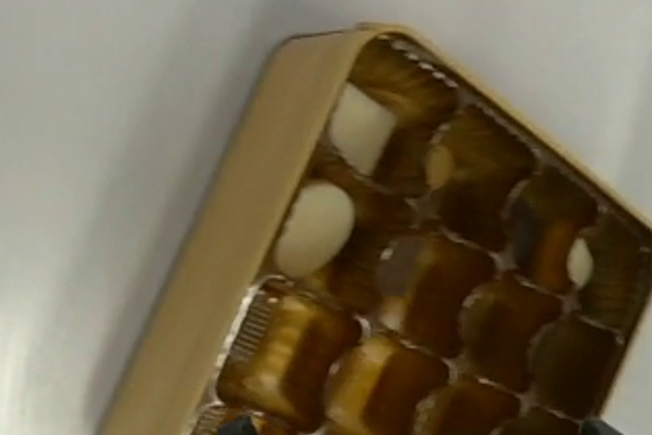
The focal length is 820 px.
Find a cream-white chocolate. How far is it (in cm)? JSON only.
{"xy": [319, 224], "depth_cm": 27.2}
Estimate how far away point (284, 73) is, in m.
0.276
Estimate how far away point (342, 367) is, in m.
0.281
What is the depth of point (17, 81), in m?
0.246
